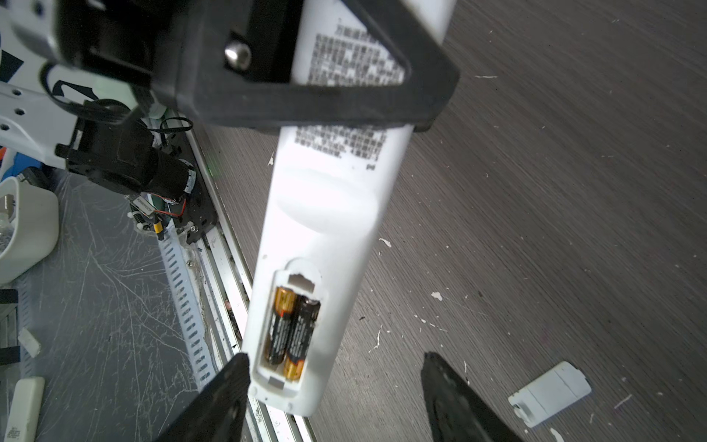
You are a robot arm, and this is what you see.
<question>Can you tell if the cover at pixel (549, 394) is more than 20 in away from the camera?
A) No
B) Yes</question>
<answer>A)</answer>
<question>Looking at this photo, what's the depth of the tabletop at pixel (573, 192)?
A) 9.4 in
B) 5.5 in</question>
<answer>A)</answer>
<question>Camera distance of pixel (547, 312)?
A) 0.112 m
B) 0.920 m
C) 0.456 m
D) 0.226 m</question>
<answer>D)</answer>
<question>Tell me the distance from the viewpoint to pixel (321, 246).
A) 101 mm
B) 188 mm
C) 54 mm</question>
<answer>A)</answer>
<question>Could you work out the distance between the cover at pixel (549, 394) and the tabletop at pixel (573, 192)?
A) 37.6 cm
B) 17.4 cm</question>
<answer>B)</answer>
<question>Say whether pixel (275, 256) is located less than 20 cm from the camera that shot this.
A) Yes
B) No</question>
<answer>A)</answer>
